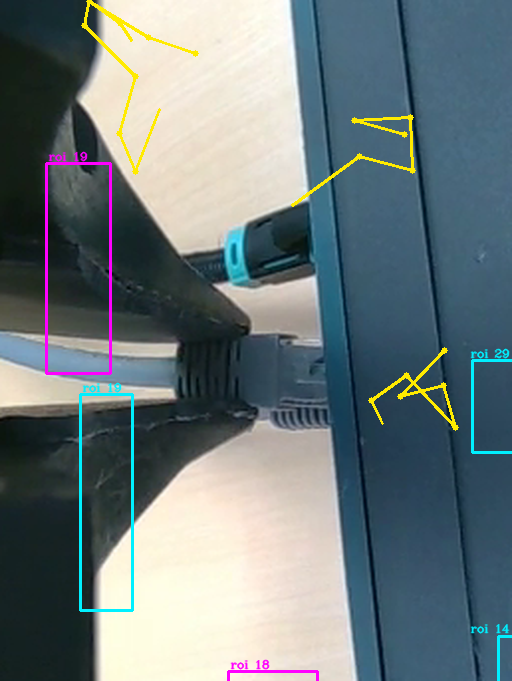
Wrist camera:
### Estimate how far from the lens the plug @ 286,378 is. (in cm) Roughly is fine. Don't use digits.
fourteen centimetres

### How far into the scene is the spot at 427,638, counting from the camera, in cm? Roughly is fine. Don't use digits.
eleven centimetres

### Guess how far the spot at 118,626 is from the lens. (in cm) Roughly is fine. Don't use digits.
twenty-two centimetres

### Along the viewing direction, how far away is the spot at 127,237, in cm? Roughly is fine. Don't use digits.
nine centimetres

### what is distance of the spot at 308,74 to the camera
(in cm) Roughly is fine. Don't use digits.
thirteen centimetres

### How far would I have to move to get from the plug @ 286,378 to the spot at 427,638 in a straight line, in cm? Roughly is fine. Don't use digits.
five centimetres

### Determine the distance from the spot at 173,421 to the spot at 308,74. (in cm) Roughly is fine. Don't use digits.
seven centimetres

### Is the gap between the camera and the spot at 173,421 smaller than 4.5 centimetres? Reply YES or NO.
NO

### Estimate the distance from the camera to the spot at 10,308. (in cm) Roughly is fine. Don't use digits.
nine centimetres

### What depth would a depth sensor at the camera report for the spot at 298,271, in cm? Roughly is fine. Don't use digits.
fifteen centimetres

